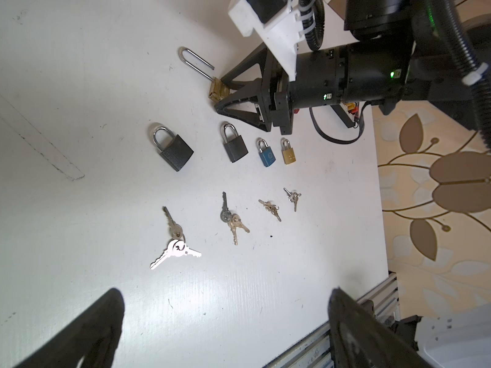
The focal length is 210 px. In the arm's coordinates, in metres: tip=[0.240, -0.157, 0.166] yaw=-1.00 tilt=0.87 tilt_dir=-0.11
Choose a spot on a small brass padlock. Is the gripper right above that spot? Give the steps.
Small brass padlock: at (288, 151)
Spot straight below the gripper: (136, 257)
Error right in the image ~ 0.244 m
Error up in the image ~ 0.152 m
Image right, in the arm's axes = (cos(yaw), sin(yaw)) = (cos(-1.00), sin(-1.00)) = (0.540, -0.841)
Image up, in the arm's axes = (-sin(yaw), cos(yaw)) = (0.841, 0.540)
Move = error right * image right + error up * image up = 0.244 * (0.540, -0.841) + 0.152 * (0.841, 0.540) = (0.260, -0.123) m
Goal = tip + move = (0.240, -0.157) + (0.260, -0.123) = (0.500, -0.280) m
Length of the move = sqrt(0.260**2 + (-0.123)**2) = 0.288 m
Lined up (within 0.02 m)? 0.288 >= 0.02, so no
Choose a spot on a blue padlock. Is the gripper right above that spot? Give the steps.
Blue padlock: at (267, 157)
Spot straight below the gripper: (136, 257)
Error right in the image ~ 0.190 m
Error up in the image ~ 0.131 m
Image right, in the arm's axes = (cos(yaw), sin(yaw)) = (cos(-1.00), sin(-1.00)) = (0.540, -0.841)
Image up, in the arm's axes = (-sin(yaw), cos(yaw)) = (0.841, 0.540)
Move = error right * image right + error up * image up = 0.190 * (0.540, -0.841) + 0.131 * (0.841, 0.540) = (0.213, -0.089) m
Goal = tip + move = (0.240, -0.157) + (0.213, -0.089) = (0.453, -0.246) m
Length of the move = sqrt(0.213**2 + (-0.089)**2) = 0.231 m
Lined up (within 0.02 m)? 0.231 >= 0.02, so no
